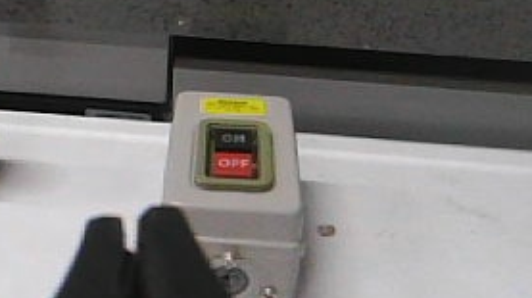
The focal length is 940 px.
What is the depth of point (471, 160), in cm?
50.5
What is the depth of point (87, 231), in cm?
10.4
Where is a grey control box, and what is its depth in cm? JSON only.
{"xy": [233, 158], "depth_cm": 40.4}
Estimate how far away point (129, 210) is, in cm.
45.9
